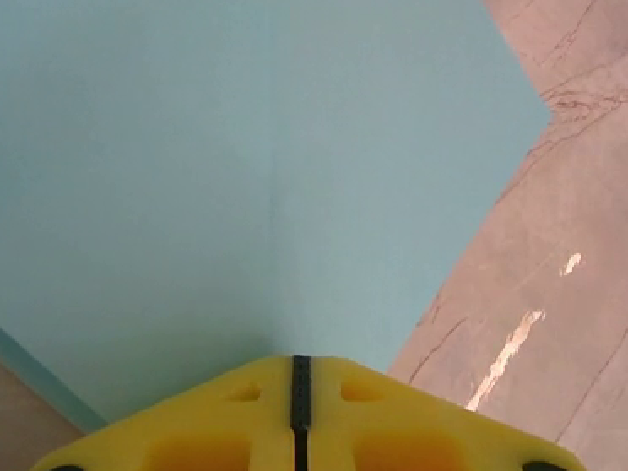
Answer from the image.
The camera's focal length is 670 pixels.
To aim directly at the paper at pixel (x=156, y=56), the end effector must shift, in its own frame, up.
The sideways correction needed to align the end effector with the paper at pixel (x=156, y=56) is 19 mm left.
